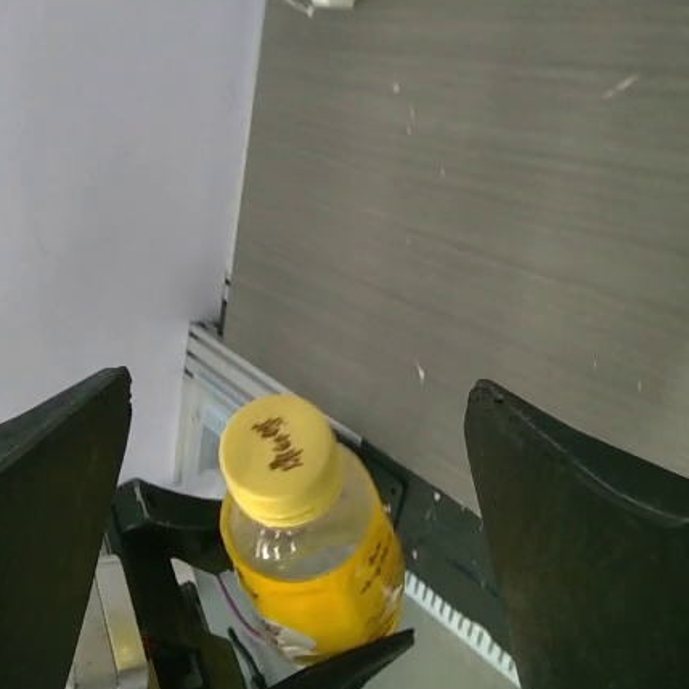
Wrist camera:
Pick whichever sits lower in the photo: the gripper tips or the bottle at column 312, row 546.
the bottle at column 312, row 546
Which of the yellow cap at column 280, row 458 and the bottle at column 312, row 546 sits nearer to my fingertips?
closer: the yellow cap
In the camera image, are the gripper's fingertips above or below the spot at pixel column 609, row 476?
above
